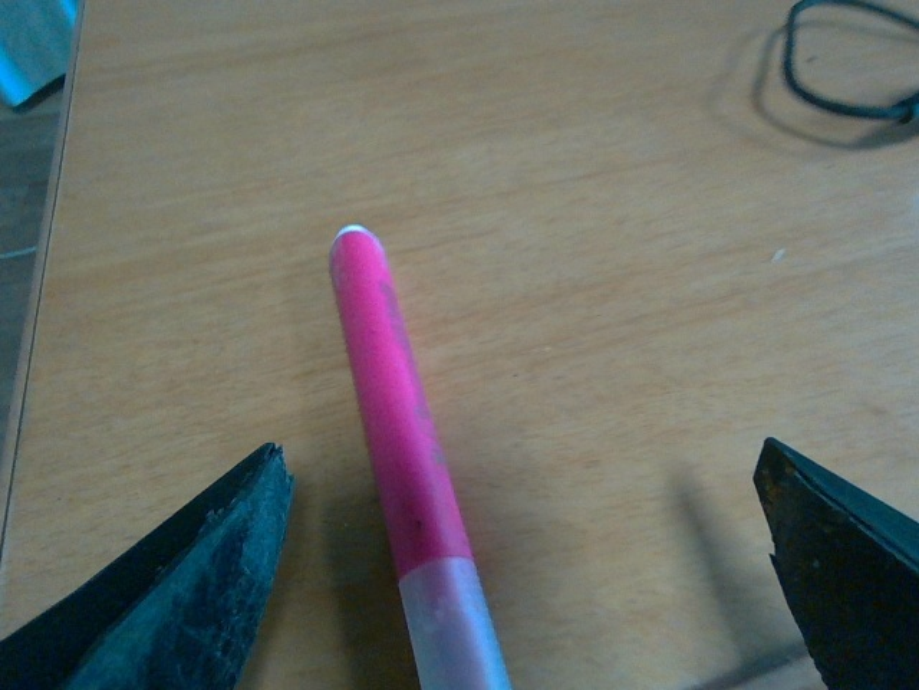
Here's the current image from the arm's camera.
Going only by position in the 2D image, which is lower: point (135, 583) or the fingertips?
point (135, 583)

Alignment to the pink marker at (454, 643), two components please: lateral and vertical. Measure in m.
0.010 left / 0.022 down

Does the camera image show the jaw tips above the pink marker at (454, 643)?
yes

